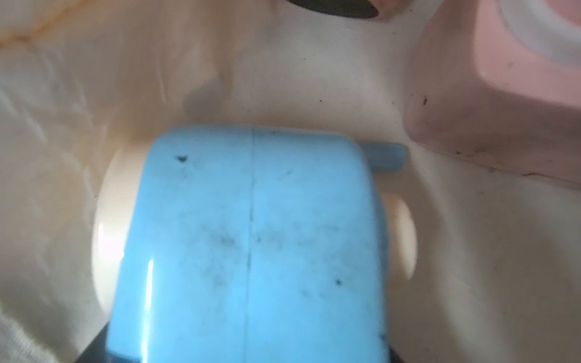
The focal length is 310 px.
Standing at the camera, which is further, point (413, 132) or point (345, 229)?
point (413, 132)

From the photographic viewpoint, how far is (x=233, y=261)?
0.063 meters

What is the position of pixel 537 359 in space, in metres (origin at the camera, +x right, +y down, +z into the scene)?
(0.086, 0.059, 0.137)

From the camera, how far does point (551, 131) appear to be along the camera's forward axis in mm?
103

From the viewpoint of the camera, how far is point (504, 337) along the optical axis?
13.7 cm

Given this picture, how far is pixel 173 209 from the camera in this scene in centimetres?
6.4

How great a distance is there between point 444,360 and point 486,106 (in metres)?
0.089

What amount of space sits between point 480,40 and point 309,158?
0.182 feet

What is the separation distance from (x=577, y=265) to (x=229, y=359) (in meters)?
0.141

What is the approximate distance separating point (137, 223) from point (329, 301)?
0.138 feet

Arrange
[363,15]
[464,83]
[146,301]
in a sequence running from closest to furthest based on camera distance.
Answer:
[146,301] → [464,83] → [363,15]

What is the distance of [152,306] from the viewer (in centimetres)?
5.9

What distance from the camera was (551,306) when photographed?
0.139 m

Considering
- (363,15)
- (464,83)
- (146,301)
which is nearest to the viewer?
(146,301)

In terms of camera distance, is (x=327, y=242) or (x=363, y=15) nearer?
(x=327, y=242)

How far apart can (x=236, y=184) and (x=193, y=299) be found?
0.023m

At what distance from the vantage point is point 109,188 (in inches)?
2.95

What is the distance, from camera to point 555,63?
0.287 ft

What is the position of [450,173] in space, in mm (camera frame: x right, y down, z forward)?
(63, -4, 143)

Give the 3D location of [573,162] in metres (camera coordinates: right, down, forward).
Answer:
(0.088, -0.007, 0.118)

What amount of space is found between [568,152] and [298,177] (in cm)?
9.1

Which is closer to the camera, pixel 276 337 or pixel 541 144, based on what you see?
pixel 276 337

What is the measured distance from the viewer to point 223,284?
0.062 m
